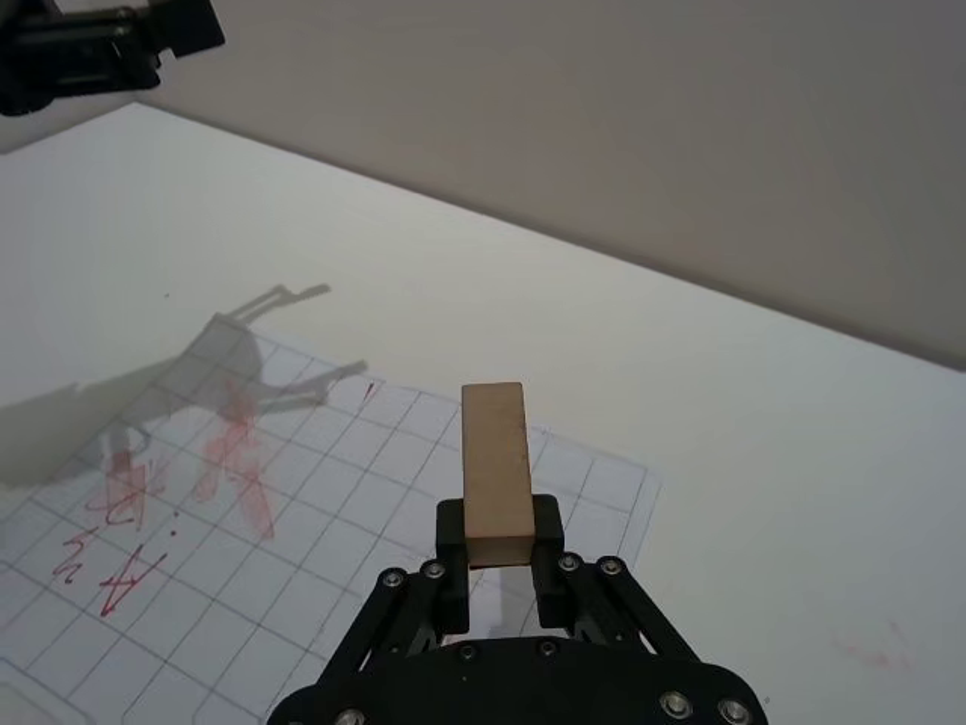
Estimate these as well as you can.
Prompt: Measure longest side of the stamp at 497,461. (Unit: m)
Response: Approx. 0.050 meters.

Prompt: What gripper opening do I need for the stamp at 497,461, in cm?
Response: Approx. 1.8 centimeters.

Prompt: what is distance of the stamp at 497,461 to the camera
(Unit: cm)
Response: Approx. 16.2 centimeters.

